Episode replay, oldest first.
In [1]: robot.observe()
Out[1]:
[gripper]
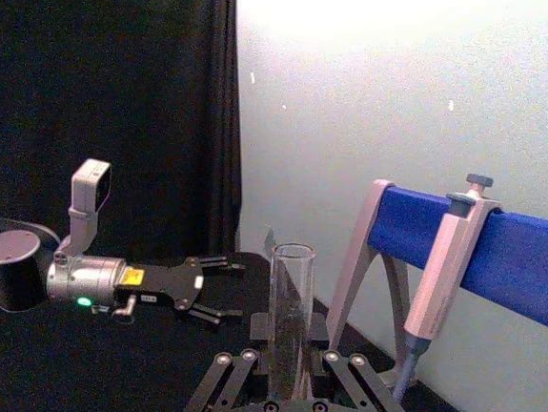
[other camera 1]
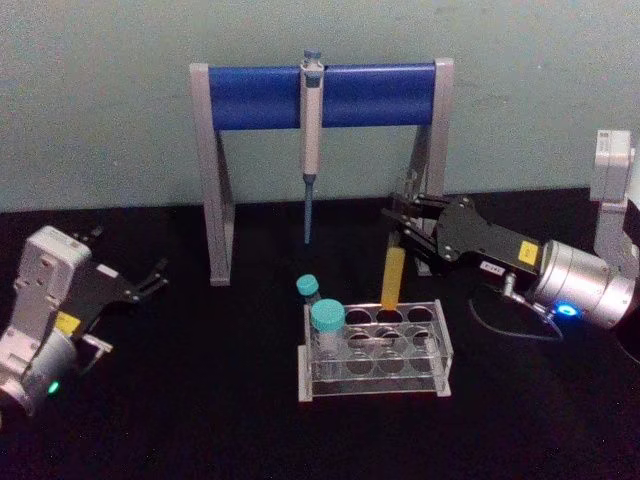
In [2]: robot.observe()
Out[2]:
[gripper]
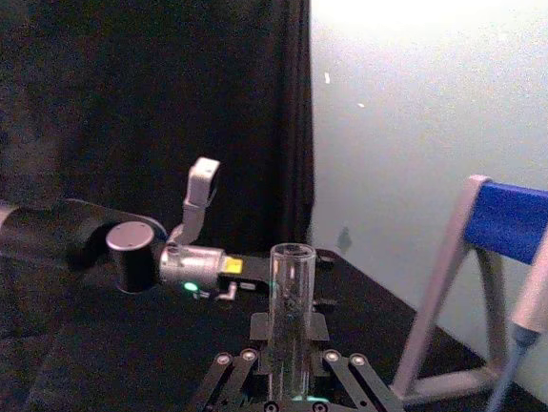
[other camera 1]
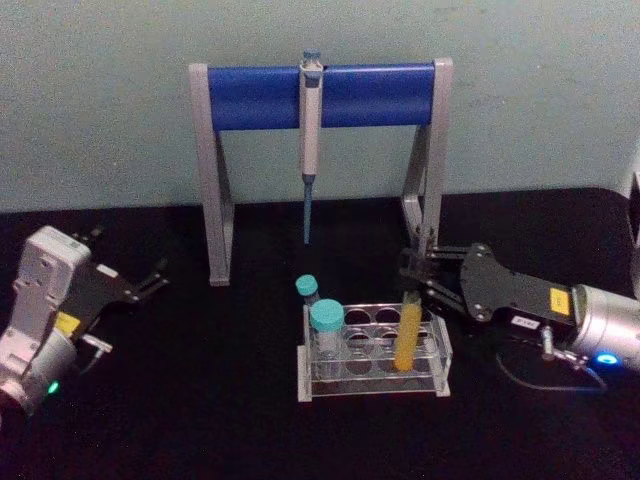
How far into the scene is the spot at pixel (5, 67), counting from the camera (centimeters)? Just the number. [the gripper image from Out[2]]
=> 81.4
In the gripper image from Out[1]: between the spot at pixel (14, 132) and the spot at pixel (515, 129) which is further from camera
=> spot at pixel (14, 132)
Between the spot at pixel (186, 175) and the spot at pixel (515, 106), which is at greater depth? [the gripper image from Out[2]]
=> spot at pixel (186, 175)
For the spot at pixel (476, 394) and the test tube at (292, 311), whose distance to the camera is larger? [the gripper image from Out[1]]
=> spot at pixel (476, 394)
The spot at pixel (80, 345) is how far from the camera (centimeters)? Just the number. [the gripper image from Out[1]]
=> 54.2
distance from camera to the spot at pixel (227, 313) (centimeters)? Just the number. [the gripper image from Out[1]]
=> 42.3
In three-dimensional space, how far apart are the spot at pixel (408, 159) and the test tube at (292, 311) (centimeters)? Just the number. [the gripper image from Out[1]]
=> 42.8
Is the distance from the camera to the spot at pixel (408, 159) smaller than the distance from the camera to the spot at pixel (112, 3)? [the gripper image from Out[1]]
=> Yep.
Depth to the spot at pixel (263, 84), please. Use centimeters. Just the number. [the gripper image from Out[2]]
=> 104.8
